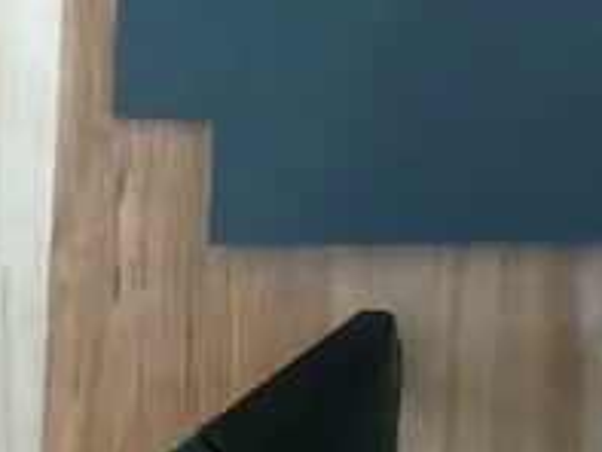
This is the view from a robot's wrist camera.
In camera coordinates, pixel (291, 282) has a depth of 11 centimetres.
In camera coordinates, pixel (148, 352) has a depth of 11 centimetres.
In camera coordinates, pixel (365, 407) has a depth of 8 centimetres.
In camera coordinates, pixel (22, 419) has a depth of 12 centimetres.
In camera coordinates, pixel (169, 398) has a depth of 11 centimetres.
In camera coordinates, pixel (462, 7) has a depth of 10 centimetres.
